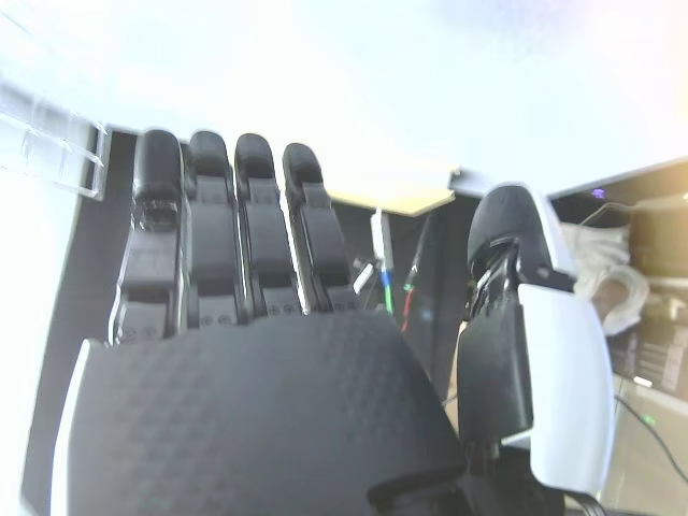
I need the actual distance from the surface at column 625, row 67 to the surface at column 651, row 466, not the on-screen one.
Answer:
Going straight from the surface at column 625, row 67 to the surface at column 651, row 466 covers 211 cm.
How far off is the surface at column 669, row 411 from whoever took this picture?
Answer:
Along the camera's viewing axis, the surface at column 669, row 411 is 146 cm out.
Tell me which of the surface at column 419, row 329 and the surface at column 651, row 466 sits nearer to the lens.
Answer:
Weighing the surface at column 419, row 329 against the surface at column 651, row 466 for camera distance, the nearer is the surface at column 419, row 329.
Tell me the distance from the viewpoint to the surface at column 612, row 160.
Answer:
From where the picture was taken, the surface at column 612, row 160 is about 27 cm away.
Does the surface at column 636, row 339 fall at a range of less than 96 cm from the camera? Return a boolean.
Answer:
False
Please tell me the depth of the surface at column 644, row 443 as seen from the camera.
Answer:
The depth at the surface at column 644, row 443 is 156 cm.
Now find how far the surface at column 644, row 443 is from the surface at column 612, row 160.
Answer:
distance from the surface at column 612, row 160 to the surface at column 644, row 443 is roughly 196 cm
